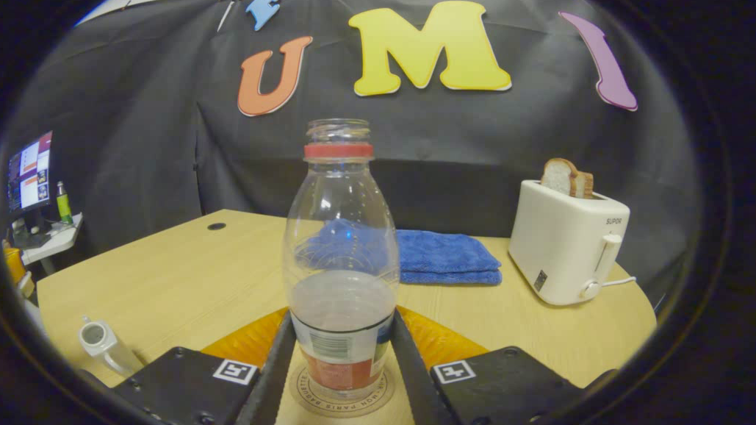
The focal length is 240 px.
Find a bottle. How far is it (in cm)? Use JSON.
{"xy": [339, 247], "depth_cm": 9.2}
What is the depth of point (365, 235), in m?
0.09
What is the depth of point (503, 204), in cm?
42.1
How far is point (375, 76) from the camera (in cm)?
48.6
